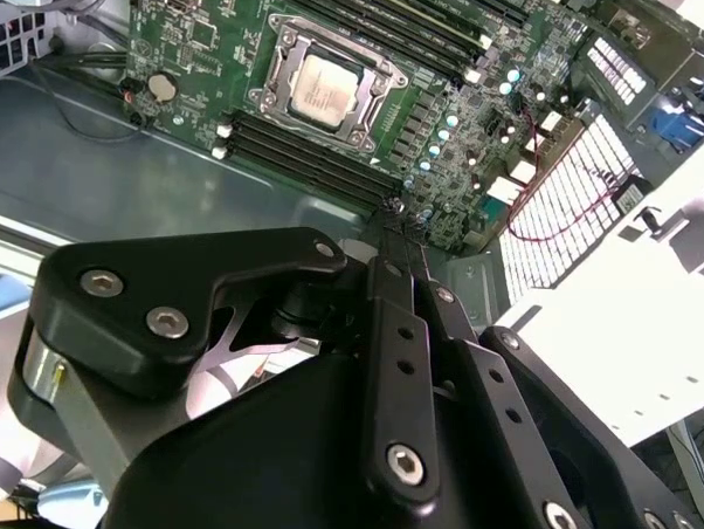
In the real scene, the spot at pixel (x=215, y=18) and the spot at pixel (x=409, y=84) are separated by 6 in, point to point.
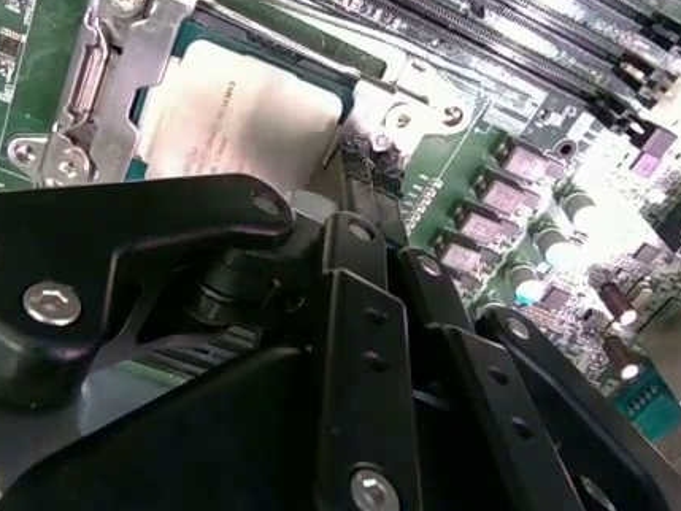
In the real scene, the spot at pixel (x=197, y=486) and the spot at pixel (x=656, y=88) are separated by 5 in, point to point.
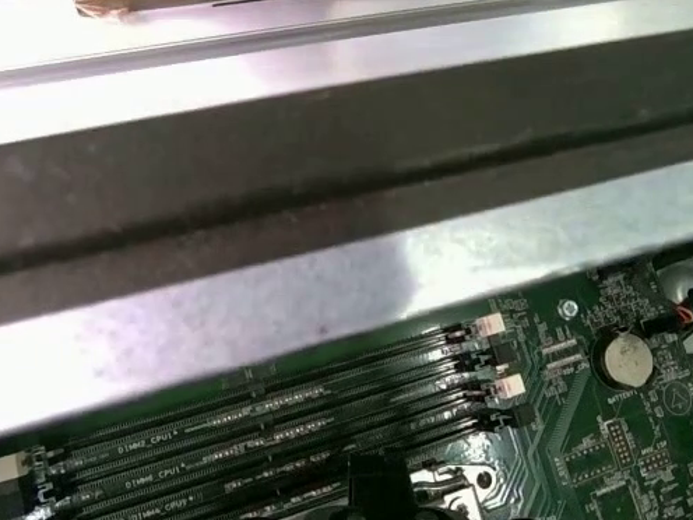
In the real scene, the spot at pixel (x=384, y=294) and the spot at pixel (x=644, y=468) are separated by 8 in, point to point.
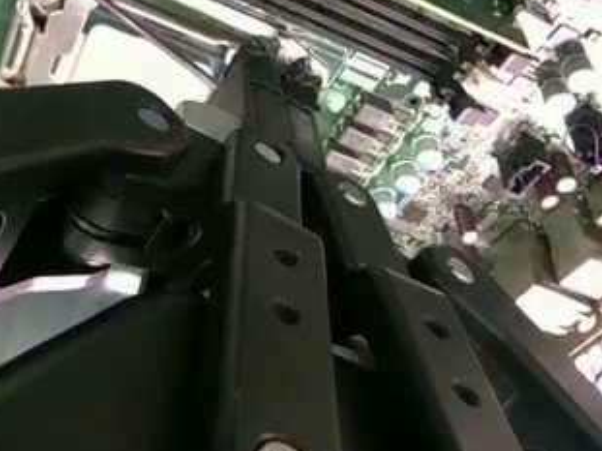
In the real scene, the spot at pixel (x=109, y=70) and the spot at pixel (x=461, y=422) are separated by 7 in, point to point.
